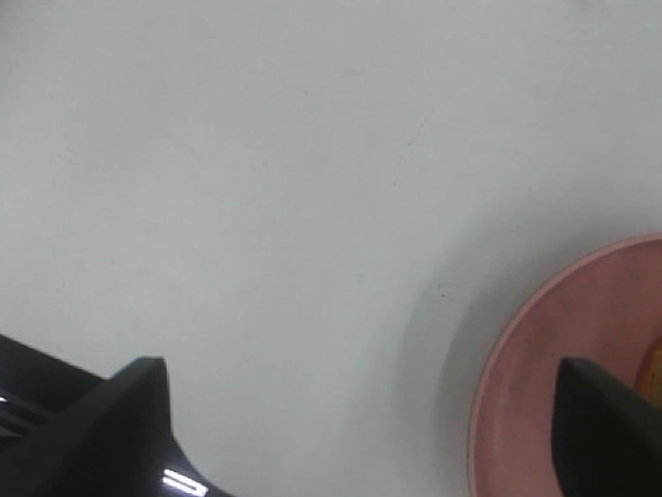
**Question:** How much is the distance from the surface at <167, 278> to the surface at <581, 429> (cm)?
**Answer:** 25.0 cm

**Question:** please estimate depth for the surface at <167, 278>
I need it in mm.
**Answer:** 325 mm

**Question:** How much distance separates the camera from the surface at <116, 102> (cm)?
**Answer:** 33.5 cm

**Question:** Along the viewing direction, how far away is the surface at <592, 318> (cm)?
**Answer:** 31.8 cm

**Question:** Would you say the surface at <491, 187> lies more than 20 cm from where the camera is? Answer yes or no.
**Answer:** yes

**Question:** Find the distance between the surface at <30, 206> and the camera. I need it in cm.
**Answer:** 32.9 cm

